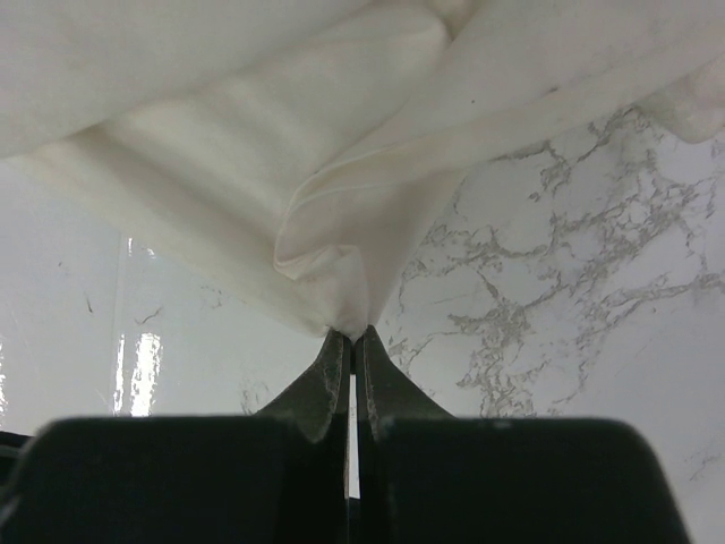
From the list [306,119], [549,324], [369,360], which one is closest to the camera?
[369,360]

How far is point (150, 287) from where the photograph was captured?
168mm

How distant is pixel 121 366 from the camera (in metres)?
0.183

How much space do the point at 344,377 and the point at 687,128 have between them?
13.8cm

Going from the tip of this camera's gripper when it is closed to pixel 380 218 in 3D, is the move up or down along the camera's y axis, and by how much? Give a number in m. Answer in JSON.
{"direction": "up", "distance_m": 0.039}

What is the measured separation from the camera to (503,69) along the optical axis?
0.438 ft

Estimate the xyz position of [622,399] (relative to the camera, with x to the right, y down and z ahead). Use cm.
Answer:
(11.9, 5.7, 19.8)

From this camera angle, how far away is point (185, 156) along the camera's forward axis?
0.143 meters

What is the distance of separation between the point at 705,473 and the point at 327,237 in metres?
0.227

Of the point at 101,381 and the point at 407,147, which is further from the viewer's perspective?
the point at 101,381

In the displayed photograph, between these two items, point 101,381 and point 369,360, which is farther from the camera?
point 101,381

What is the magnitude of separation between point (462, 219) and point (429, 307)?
38 mm

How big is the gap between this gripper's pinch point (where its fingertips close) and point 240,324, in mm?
53

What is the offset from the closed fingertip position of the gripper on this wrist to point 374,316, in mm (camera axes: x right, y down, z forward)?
(7, -5, 10)

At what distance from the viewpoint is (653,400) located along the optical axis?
0.199 meters

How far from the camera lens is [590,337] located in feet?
0.602

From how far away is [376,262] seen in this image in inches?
6.01

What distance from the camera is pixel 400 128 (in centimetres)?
13.9

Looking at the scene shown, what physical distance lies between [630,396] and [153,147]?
219 millimetres

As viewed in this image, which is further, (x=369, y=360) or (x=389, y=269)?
(x=389, y=269)

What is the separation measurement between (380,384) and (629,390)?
15.9 cm

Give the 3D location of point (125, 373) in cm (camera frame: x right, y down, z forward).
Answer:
(-9.9, 4.2, 18.5)

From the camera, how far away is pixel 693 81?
13.5cm

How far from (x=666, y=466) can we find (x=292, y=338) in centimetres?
19.6

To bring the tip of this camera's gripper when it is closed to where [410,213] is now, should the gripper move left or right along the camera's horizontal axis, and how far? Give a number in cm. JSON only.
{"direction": "right", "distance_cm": 1.9}

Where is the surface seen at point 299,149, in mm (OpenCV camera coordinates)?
(-20, -40, 142)

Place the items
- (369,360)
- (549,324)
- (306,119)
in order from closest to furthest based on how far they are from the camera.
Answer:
(369,360), (306,119), (549,324)
